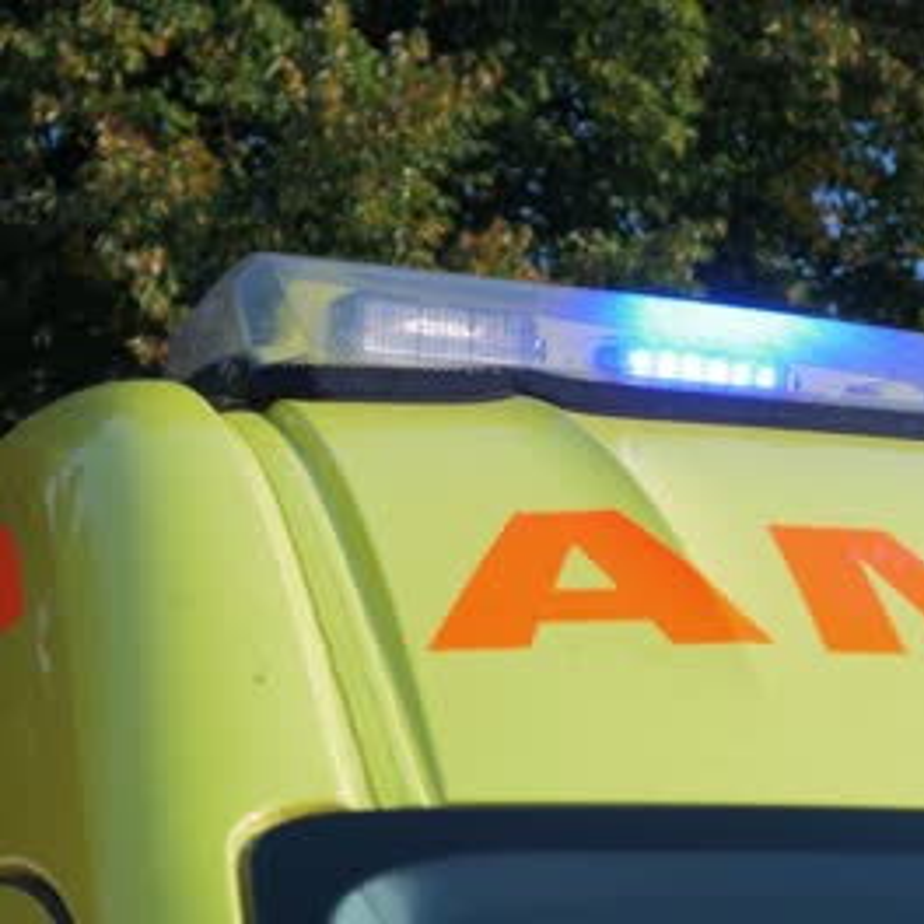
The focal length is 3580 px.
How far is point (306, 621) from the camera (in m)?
3.409
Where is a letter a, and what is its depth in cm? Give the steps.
Position in the image: (624, 600)
Opposite edges: (467, 586), (764, 635)
Apparent size = √((764 - 467)² + (635 - 586)²) = 301 px
True size ≈ 29.7 cm
Distance = focal length · true size / apparent size = 3580 · 29.7 / 301 = 353.2 cm
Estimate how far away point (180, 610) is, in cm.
335.4
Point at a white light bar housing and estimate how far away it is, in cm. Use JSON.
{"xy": [596, 355], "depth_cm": 417.9}
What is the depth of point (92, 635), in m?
3.332
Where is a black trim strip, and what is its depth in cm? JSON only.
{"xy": [638, 400], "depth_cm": 405.8}
